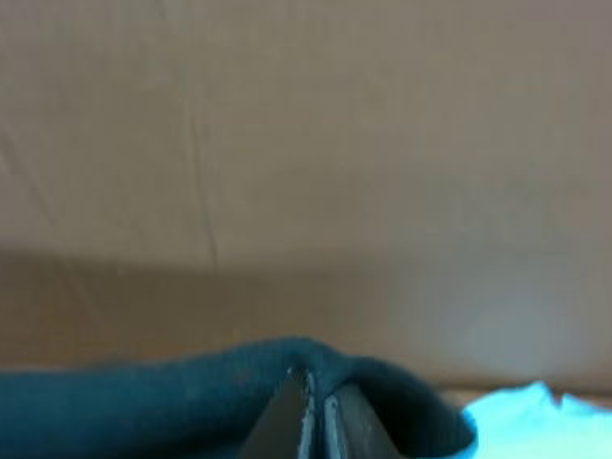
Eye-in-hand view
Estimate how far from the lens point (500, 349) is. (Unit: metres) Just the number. 0.573
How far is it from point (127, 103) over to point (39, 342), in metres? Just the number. 0.413
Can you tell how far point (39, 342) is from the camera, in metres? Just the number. 0.634
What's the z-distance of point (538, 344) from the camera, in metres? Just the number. 0.562
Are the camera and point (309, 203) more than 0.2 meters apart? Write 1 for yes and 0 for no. 1
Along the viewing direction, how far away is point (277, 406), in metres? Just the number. 0.076
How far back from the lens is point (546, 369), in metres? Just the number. 0.603
